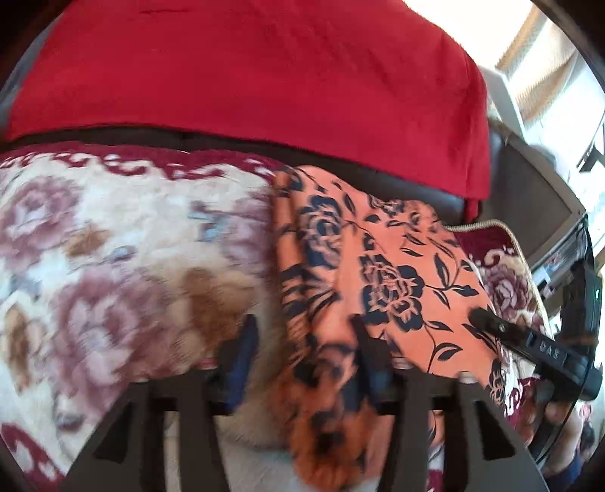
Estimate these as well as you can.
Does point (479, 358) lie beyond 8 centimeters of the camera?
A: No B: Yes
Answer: B
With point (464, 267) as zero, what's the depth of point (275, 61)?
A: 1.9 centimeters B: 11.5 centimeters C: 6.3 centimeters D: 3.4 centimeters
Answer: B
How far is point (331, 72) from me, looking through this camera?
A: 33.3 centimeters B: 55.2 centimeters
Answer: A
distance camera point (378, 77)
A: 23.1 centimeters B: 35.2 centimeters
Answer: B
